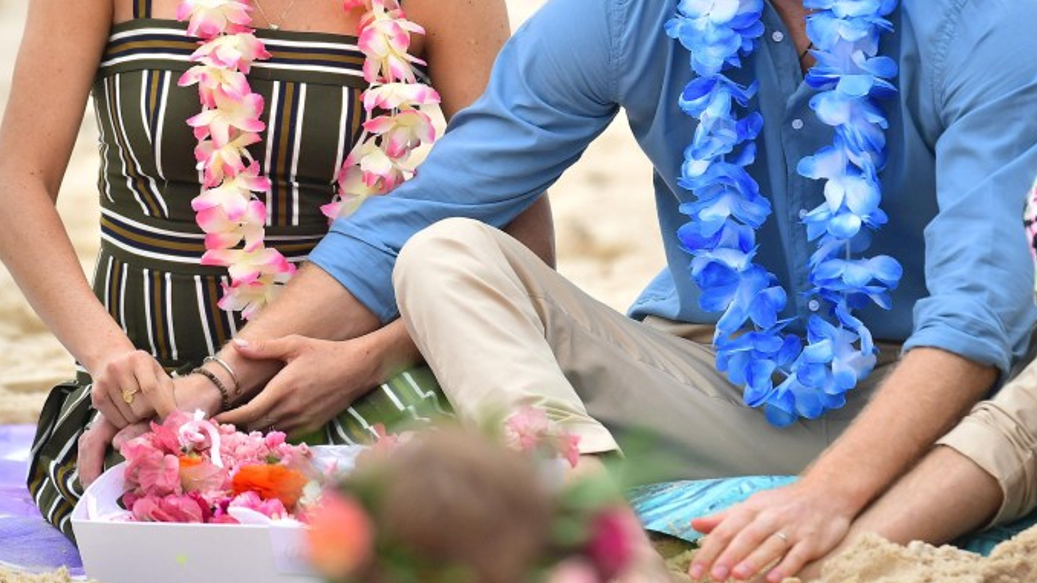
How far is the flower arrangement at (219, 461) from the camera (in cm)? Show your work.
Edges: (124, 470), (319, 471)
True size ≈ 33.1 cm
Size in the image = √((319 - 124)² + (471 - 470)²) = 195 px
Focal length ≈ 3820 px
Depth = focal length · true size / size in the image = 3820 · 33.1 / 195 = 648.4 cm
